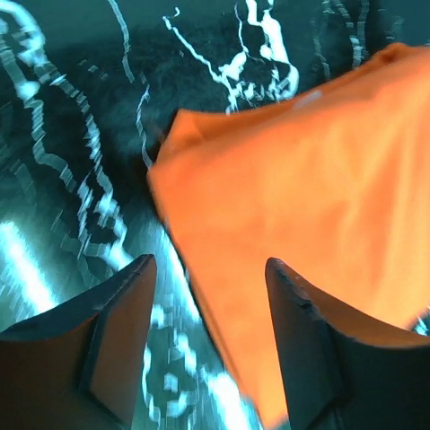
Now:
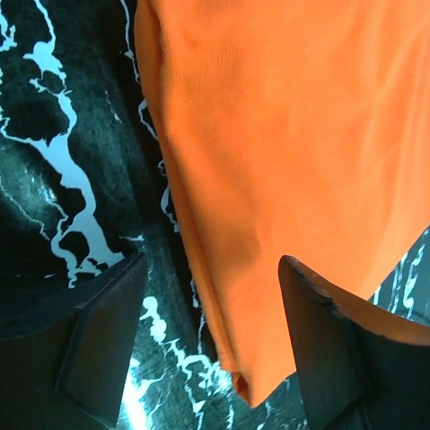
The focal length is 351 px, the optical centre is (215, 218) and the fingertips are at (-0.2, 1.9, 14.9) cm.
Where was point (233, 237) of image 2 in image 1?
[231, 299]
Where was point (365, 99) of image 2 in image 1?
[341, 192]
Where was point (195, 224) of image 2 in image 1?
[201, 294]
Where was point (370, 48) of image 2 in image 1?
[338, 156]
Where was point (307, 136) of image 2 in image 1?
[283, 230]
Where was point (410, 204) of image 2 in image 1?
[420, 266]
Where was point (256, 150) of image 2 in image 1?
[239, 244]
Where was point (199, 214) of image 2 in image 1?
[202, 287]
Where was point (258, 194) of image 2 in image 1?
[245, 274]
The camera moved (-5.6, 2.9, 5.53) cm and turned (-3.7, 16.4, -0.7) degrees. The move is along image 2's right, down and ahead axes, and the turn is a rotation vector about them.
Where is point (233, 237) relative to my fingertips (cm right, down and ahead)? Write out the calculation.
Same point in image 1: (231, 299)
Lens distortion: small
With the camera's turn undone = (231, 299) rotated by (3.7, -16.4, 0.7) degrees = (128, 277)
Parallax in x = 128 − 233 = -105 px
Pixels from centre = 128 − 215 = -87 px
Depth = (focal length × move right − pixels from centre × move ahead) ÷ parallax = (351 × (-5.6) − (-87) × 5.53) ÷ (-105) = (-1965.6 − (-481.11)) ÷ (-105) = -1484.49 ÷ (-105) = 14.1 cm
Right of the camera = (x − centre x) × depth ÷ focal length = (233 − 215) × 14.1 ÷ 351 = 0.7 cm
Down from the camera = (y − centre y) × depth ÷ focal length = (237 − 218) × 14.1 ÷ 351 = 0.8 cm
From the fingertips = (right, down, depth) − fingertips = (0.7, 0.8, 14.1) − (-0.2, 1.9, 14.9) = (0.9, -1.1, -0.8) cm
If I closed now, would that point be between the fingertips? maybe
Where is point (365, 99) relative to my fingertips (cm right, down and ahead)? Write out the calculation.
Same point in image 1: (341, 192)
Lens distortion: small
With the camera's turn undone = (341, 192) rotated by (3.7, -16.4, 0.7) degrees = (236, 172)
Parallax in x = 236 − 365 = -129 px
Pixels from centre = 236 − 215 = 21 px
Depth = (focal length × move right − pixels from centre × move ahead) ÷ parallax = (351 × (-5.6) − 21 × 5.53) ÷ (-129) = (-1965.6 − 116.13) ÷ (-129) = -2081.73 ÷ (-129) = 16.1 cm
Right of the camera = (x − centre x) × depth ÷ focal length = (365 − 215) × 16.1 ÷ 351 = 6.9 cm
Down from the camera = (y − centre y) × depth ÷ focal length = (99 − 218) × 16.1 ÷ 351 = -5.5 cm
From the fingertips = (right, down, depth) − fingertips = (6.9, -5.5, 16.1) − (-0.2, 1.9, 14.9) = (7.1, -7.4, 1.2) cm
If I closed now, would that point be between the fingertips? no
